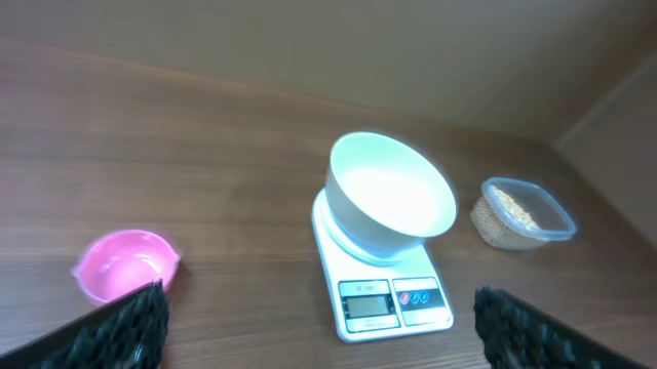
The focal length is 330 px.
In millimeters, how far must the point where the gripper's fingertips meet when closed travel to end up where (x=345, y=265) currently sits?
296

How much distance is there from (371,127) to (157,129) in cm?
39.1

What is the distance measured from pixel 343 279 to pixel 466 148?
0.536 metres

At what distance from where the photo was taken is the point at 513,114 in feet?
2.843

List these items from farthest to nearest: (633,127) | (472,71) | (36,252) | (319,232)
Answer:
(633,127) → (472,71) → (319,232) → (36,252)

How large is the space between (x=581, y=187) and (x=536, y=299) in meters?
0.528

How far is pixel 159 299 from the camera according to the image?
0.092 meters

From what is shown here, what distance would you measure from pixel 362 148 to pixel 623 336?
1.648 feet

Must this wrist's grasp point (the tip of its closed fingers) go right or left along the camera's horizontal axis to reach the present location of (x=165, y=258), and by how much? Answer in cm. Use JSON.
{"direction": "left", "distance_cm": 15.4}

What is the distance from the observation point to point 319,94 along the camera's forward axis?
2.254ft

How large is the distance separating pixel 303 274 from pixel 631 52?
96.4 centimetres

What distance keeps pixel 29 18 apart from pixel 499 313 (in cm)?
67.7

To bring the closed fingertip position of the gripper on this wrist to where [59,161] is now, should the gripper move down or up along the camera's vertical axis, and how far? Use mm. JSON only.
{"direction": "up", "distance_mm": 61}

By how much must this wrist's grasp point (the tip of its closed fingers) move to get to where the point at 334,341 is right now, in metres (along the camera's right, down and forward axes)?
(0.006, 0.127, 0.246)

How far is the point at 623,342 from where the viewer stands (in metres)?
0.500

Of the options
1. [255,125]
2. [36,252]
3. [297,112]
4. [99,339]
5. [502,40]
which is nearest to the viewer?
[99,339]

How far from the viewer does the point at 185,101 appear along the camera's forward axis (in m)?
0.524

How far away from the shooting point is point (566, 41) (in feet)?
2.391

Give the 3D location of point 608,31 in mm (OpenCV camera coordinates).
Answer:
(621, -344, 734)

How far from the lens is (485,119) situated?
33.77 inches

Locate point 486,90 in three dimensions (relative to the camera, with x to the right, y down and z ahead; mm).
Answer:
(370, -224, 783)

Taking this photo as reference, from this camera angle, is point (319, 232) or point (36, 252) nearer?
point (36, 252)

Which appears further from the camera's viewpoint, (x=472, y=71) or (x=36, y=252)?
(x=472, y=71)

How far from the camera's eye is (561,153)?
976 mm

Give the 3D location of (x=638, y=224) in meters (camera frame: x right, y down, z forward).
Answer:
(0.748, 0.096, 0.798)

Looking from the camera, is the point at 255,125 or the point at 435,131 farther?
the point at 435,131

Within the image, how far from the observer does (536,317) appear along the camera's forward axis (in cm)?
7.4
